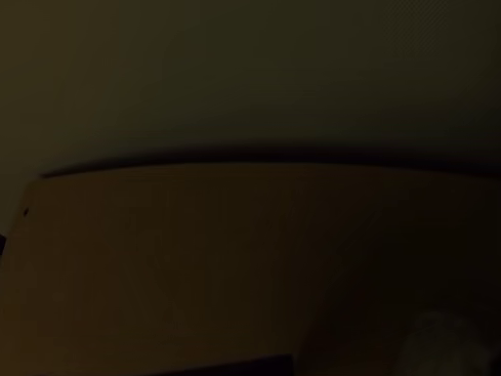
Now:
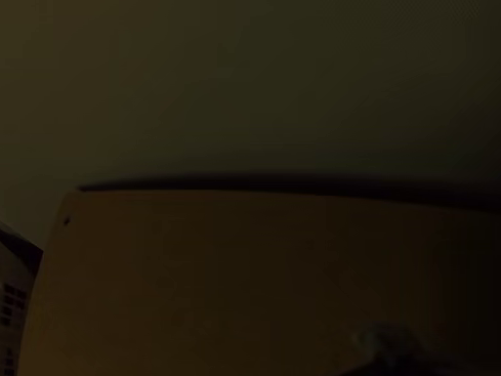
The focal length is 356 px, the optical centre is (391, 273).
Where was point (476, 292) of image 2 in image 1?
[473, 276]
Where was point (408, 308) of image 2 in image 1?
[385, 298]
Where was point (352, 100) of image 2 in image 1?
[311, 41]
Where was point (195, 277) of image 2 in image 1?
[139, 265]
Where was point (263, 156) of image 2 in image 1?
[217, 121]
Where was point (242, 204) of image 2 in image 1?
[193, 179]
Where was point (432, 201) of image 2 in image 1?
[418, 167]
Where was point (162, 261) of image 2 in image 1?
[108, 249]
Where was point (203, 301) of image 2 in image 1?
[146, 293]
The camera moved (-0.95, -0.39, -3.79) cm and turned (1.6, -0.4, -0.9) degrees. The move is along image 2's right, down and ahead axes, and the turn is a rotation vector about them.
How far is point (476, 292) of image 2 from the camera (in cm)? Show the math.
Match in image 1: (473, 276)
Lens distortion: small
Corrected for the turn = (473, 276) rotated by (-1.6, 0.4, 0.9) degrees = (476, 287)
Disparity in y = 287 - 292 = -5 px, too small to triangulate
Depth ≈ 17.4 cm
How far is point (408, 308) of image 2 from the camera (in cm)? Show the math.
Match in image 1: (385, 298)
Lens distortion: small
Corrected for the turn = (385, 298) rotated by (-1.6, 0.4, 0.9) degrees = (387, 308)
Disparity in x = 387 - 408 = -21 px
Pixels from centre = 387 - 391 = -4 px
Depth = (focal length · move right - pixels from centre · move ahead) / disparity = (356 · (-0.95) - (-4) · (-3.79)) / (-21) = (-338.2 - 15.16) / (-21) = -353.36 / (-21) = 16.8 cm
